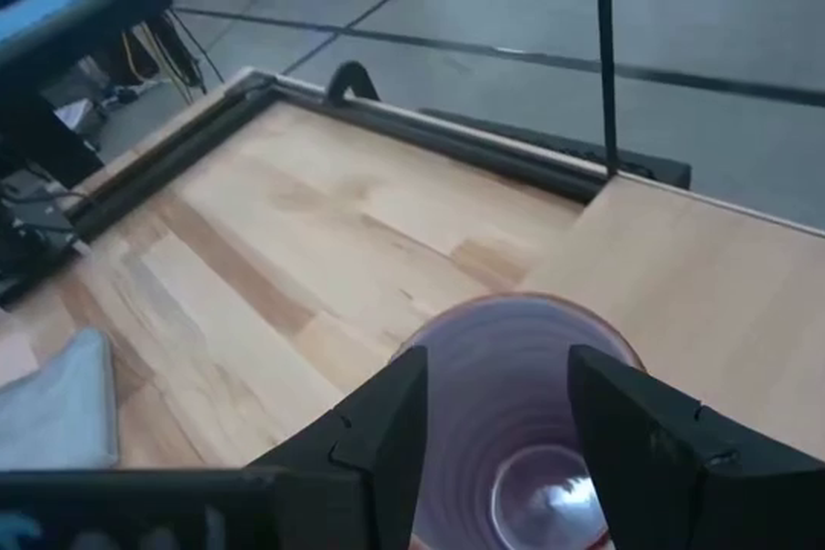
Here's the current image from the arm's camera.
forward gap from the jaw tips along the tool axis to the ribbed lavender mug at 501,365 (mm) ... 65
